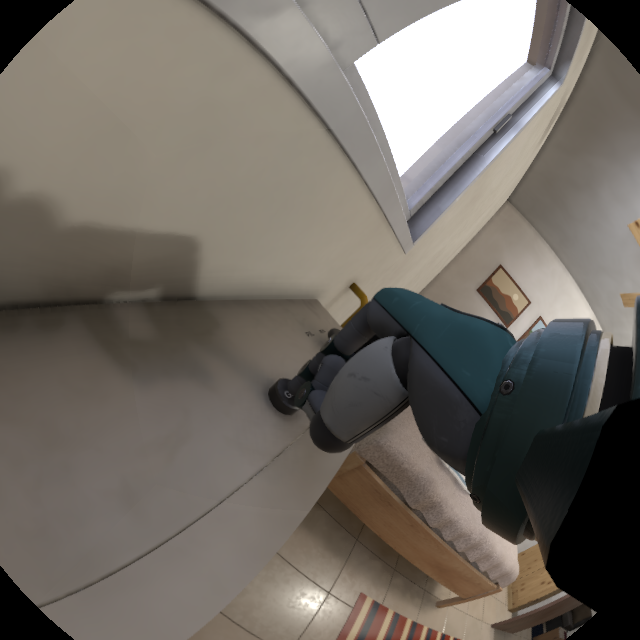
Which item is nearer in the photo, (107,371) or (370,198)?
(107,371)

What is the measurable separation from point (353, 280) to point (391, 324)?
0.380 m

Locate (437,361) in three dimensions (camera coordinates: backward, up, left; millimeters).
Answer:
(-64, -12, -34)

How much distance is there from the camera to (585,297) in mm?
1569

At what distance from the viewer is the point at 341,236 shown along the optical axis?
0.939 feet

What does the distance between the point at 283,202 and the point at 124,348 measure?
15.3 cm

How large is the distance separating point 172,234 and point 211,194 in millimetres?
35

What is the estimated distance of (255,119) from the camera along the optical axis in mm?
98

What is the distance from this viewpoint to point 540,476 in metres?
0.015

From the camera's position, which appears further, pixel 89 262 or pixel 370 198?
pixel 370 198

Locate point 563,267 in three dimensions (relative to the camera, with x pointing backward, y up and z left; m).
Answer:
(-1.702, 0.591, -2.739)

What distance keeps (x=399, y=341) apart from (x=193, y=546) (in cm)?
12.7

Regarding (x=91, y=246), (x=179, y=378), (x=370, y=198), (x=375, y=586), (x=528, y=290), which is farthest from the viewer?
(x=528, y=290)

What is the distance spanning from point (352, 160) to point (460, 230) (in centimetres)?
111.5

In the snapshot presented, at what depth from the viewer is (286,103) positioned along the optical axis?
9.9 centimetres

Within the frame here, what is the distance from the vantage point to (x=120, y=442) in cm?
7.6

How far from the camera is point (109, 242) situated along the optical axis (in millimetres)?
93

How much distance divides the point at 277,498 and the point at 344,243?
0.288m

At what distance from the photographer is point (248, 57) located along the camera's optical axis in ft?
0.203

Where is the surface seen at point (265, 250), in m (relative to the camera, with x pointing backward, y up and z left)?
(-0.209, 0.063, 0.049)

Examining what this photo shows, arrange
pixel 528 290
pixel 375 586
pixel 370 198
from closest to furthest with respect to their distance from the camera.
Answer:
pixel 370 198
pixel 375 586
pixel 528 290

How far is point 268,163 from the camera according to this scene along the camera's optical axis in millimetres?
132

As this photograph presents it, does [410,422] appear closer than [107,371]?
No
